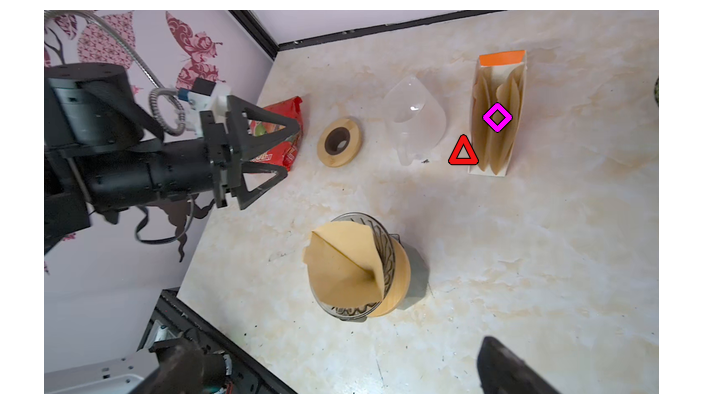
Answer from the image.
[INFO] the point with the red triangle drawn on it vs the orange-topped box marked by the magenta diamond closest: orange-topped box marked by the magenta diamond
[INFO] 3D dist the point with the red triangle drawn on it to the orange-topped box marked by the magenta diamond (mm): 96
